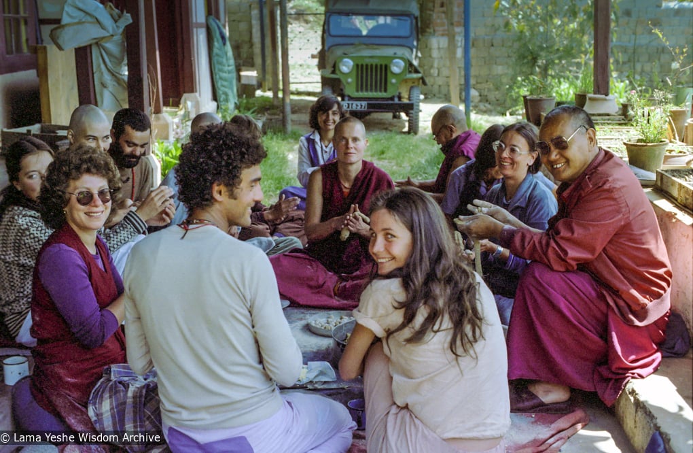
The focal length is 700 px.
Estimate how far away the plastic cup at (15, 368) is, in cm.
315.0
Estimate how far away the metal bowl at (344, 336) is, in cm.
354.7
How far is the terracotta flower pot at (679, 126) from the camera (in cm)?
662.1
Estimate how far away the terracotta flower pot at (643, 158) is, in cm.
519.5
